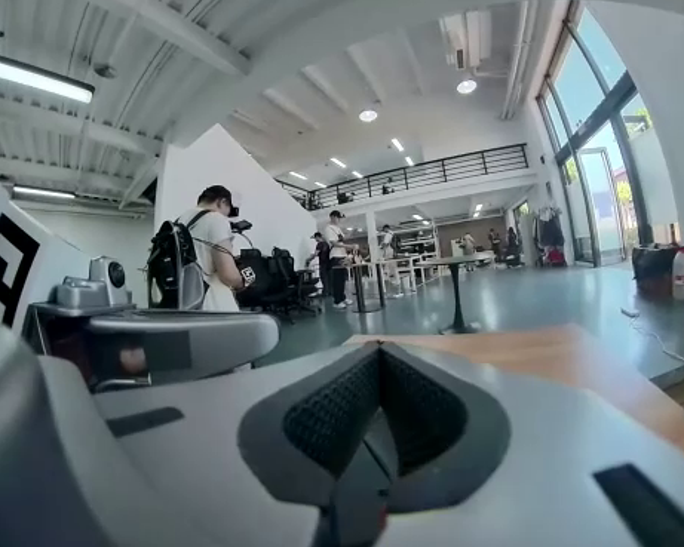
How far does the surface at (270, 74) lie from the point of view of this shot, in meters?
1.408 m.
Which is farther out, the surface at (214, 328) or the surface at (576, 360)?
The surface at (576, 360).
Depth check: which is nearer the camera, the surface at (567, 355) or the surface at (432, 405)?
The surface at (432, 405).
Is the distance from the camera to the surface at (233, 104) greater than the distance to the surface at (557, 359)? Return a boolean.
True
